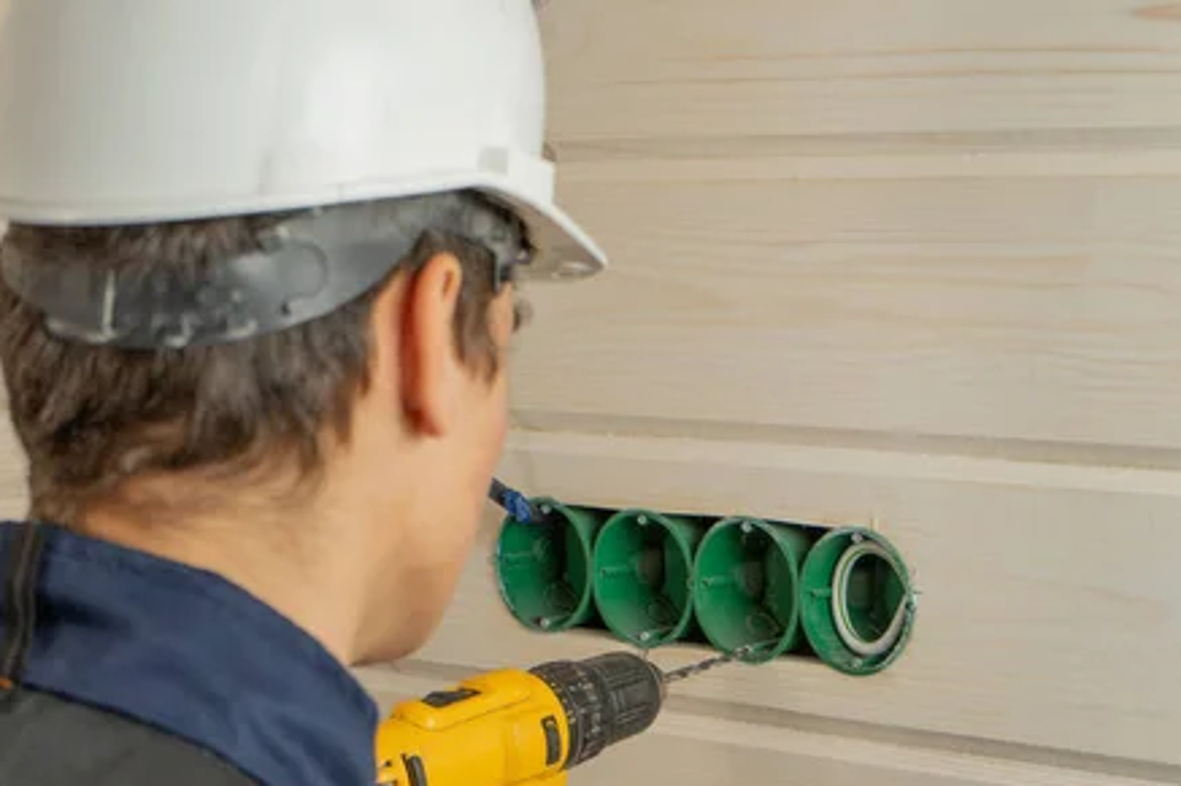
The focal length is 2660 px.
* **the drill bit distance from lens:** 1.36 m
